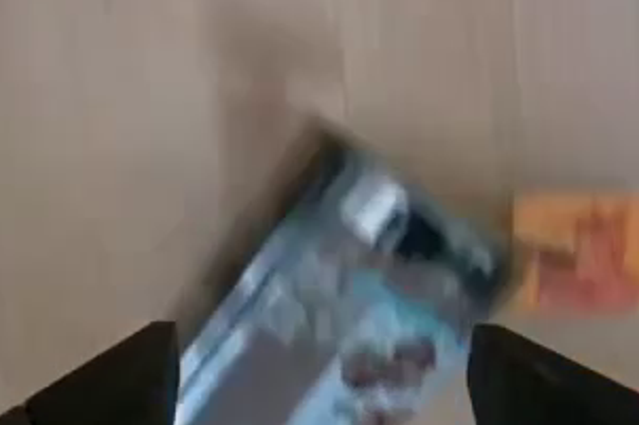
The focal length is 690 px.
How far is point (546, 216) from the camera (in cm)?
21.7
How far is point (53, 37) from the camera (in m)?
0.249
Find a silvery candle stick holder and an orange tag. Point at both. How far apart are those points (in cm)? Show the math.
Silvery candle stick holder: at (326, 354), depth ≈ 19.6 cm
Orange tag: at (589, 254), depth ≈ 21.4 cm
Gap across the image ≈ 8.9 cm
Depth gap = 21.4 - 19.6 = 1.8 cm
Total distance = √(gap across the image² + depth gap²) = √(8.9² + 1.8²) = 9.1 cm
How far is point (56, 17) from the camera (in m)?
0.248
